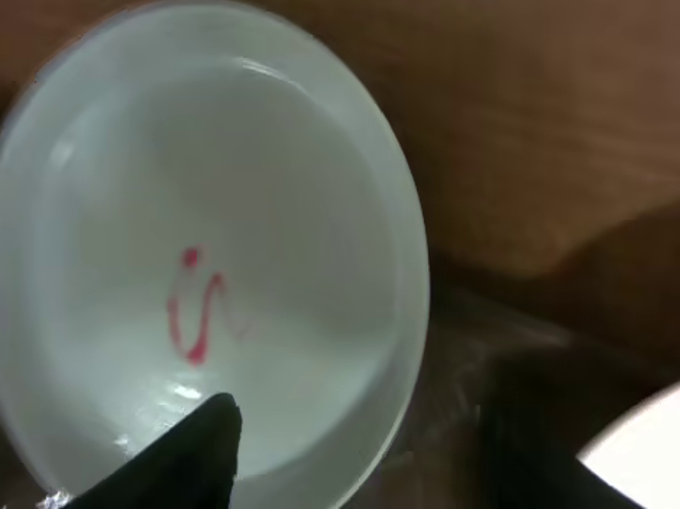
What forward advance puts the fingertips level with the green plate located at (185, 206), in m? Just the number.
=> 0.099
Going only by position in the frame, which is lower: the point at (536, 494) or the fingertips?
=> the point at (536, 494)
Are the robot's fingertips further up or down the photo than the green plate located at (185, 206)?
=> down
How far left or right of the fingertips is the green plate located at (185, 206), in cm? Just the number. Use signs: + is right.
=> -6.6
